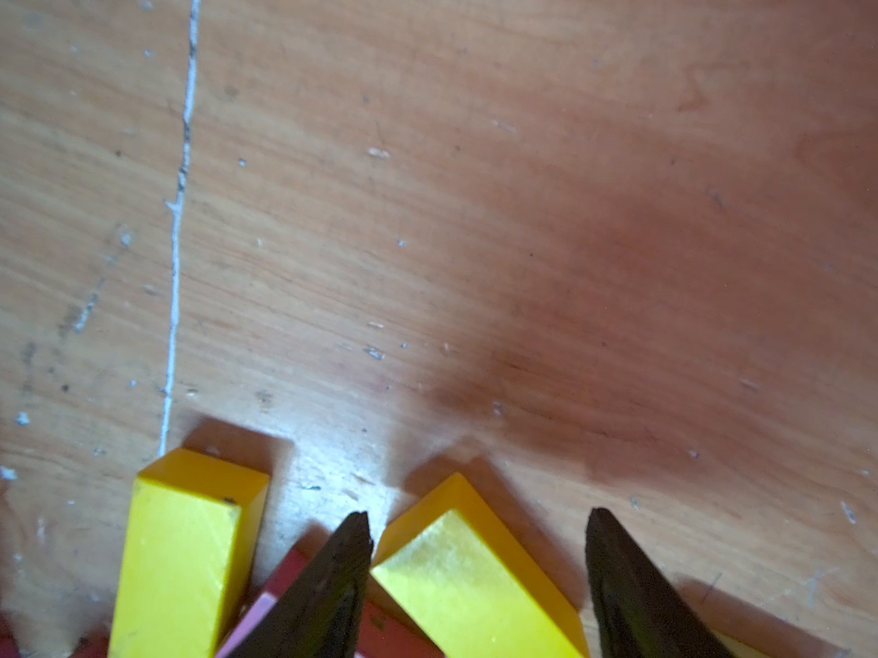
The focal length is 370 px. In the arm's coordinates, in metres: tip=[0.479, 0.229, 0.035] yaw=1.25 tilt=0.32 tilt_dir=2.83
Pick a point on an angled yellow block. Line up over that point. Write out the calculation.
Angled yellow block: at (466, 582)
Going straight down, the gripper lands at: (484, 518)
Offset right in the picture ≈ -0.005 m
Offset up in the picture ≈ -0.016 m
Picture right, in the arm's axes = (cos(yaw), sin(yaw)) = (cos(1.25), sin(1.25)) = (0.315, 0.949)
Picture up, in the arm's axes = (-sin(yaw), cos(yaw)) = (-0.949, 0.315)
Move = offset right × picture right + offset up × picture up = -0.005 × (0.315, 0.949) + (-0.016) × (-0.949, 0.315) = (0.014, -0.010) m
Goal = tip + move = (0.479, 0.229) + (0.014, -0.010) = (0.493, 0.219) m
Length of the move = √(0.014² + (-0.010)²) = 0.017 m
Lined up before the move (within 0.02 m)? 0.017 < 0.02, so yes
